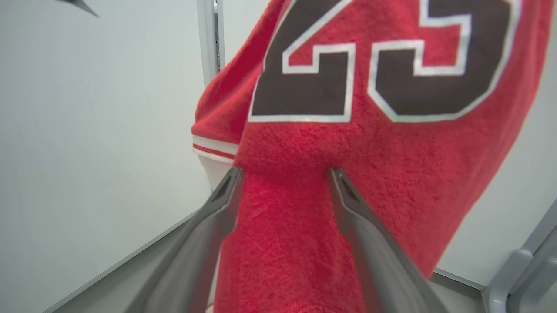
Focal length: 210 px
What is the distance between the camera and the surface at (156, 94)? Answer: The depth is 56.5 cm.
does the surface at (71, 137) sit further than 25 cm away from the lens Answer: yes
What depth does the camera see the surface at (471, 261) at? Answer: Maybe 56.8 cm.
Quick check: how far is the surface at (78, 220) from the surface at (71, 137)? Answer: I get 20.2 cm.
